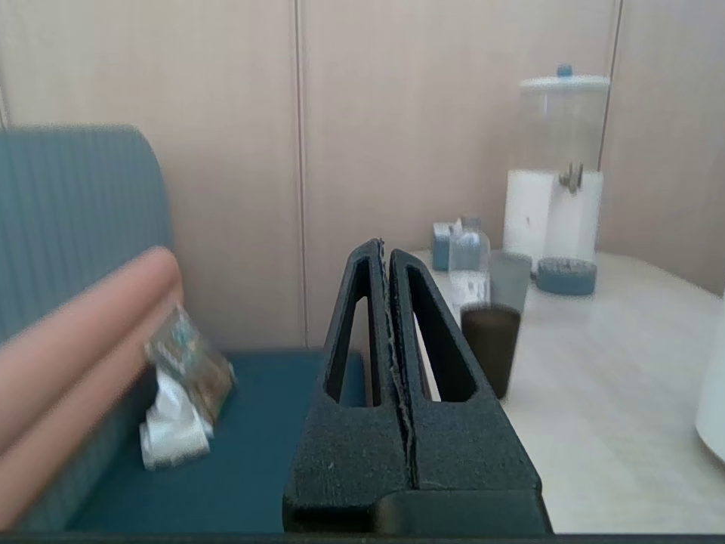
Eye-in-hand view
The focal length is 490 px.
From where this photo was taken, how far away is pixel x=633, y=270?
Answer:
approx. 1.250m
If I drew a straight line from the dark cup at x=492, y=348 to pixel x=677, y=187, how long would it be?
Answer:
approx. 1.136m
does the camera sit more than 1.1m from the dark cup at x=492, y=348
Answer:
no
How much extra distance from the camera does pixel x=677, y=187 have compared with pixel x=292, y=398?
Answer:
approx. 0.235m
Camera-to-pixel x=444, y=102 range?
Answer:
approx. 1.308m
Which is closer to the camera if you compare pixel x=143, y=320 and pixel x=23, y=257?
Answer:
pixel x=23, y=257
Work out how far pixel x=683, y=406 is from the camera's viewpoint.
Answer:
approx. 0.648m
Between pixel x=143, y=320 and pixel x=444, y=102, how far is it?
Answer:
approx. 0.914m
